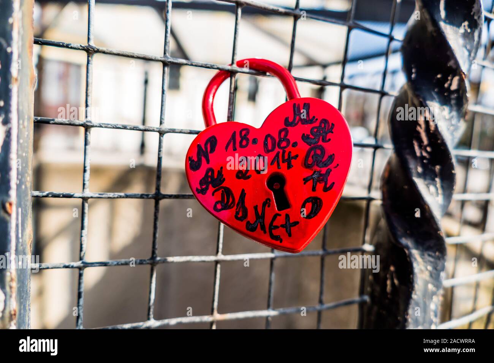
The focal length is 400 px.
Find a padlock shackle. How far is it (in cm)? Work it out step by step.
Position in the image: (252, 65)
Opposite edges: (202, 98), (287, 70)
Apparent span = sqrt((287 - 202)**2 + (98 - 70)**2) = 89 px
Real span ~ 3.3 cm
Distance from the camera = focal length * real span / apparent span = 400 * 3.3 / 89 = 14.8 cm
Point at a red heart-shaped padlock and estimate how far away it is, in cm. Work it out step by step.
Position in the image: (271, 166)
Opposite edges: (271, 246), (273, 62)
Apparent span = sqrt((273 - 271)**2 + (246 - 62)**2) = 184 px
Real span ~ 6.3 cm
Distance from the camera = focal length * real span / apparent span = 400 * 6.3 / 184 = 13.7 cm
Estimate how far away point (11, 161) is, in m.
0.119
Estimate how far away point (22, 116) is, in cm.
12.2
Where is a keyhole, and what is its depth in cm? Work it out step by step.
Position in the image: (278, 191)
Opposite edges: (273, 173), (283, 210)
Apparent span = sqrt((283 - 273)**2 + (210 - 173)**2) = 38 px
Real span ~ 1.3 cm
Distance from the camera = focal length * real span / apparent span = 400 * 1.3 / 38 = 13.7 cm
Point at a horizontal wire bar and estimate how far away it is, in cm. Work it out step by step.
Position in the image: (197, 65)
Opposite edges: (36, 40), (395, 95)
Apparent span = sqrt((395 - 36)**2 + (95 - 40)**2) = 363 px
Real span ~ 14.2 cm
Distance from the camera = focal length * real span / apparent span = 400 * 14.2 / 363 = 15.6 cm
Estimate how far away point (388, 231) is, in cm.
17.9
